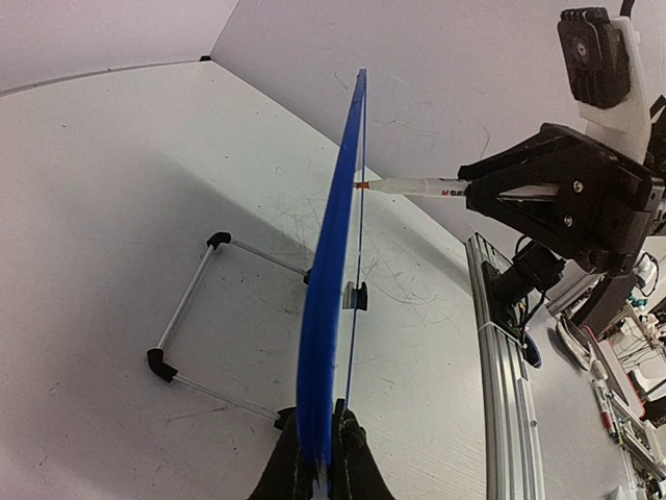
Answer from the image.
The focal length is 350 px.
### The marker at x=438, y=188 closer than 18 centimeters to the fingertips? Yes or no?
yes

